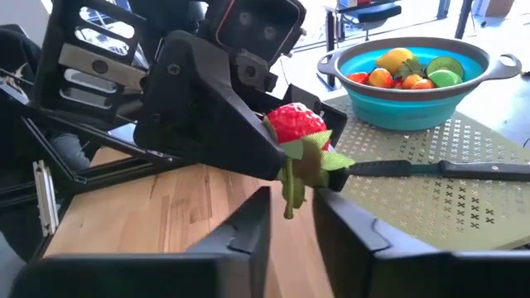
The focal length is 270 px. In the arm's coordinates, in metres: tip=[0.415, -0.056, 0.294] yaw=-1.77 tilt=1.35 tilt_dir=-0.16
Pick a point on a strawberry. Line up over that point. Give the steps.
Strawberry: at (295, 121)
Going straight down, the gripper lands at: (296, 194)
Gap right in the picture: about 0.004 m
Gap up in the picture: about 0.019 m
Picture right, in the arm's axes = (cos(yaw), sin(yaw)) = (cos(-1.77), sin(-1.77)) = (-0.198, -0.980)
Picture up, in the arm's axes = (-sin(yaw), cos(yaw)) = (0.980, -0.198)
Move = gap right * picture right + gap up * picture up = 0.004 * (-0.198, -0.980) + 0.019 * (0.980, -0.198) = (0.018, -0.008) m
New position = tip + move = (0.415, -0.056) + (0.018, -0.008) = (0.433, -0.064) m
Length of the move = sqrt(0.018^2 + (-0.008)^2) = 0.01970 m
Lined up before moving (within 0.02 m)? 0.01970 < 0.02, so yes
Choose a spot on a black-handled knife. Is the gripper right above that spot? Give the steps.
Black-handled knife: at (484, 170)
Going straight down, the gripper lands at: (296, 194)
Gap right in the picture: about 0.195 m
Gap up in the picture: about 0.141 m
Picture right, in the arm's axes = (cos(yaw), sin(yaw)) = (cos(-1.77), sin(-1.77)) = (-0.198, -0.980)
Picture up, in the arm's axes = (-sin(yaw), cos(yaw)) = (0.980, -0.198)
Move = gap right * picture right + gap up * picture up = 0.195 * (-0.198, -0.980) + 0.141 * (0.980, -0.198) = (0.100, -0.219) m
New position = tip + move = (0.415, -0.056) + (0.100, -0.219) = (0.515, -0.275) m
Length of the move = sqrt(0.100^2 + (-0.219)^2) = 0.241 m
Lined up (within 0.02 m)? 0.241 >= 0.02, so no
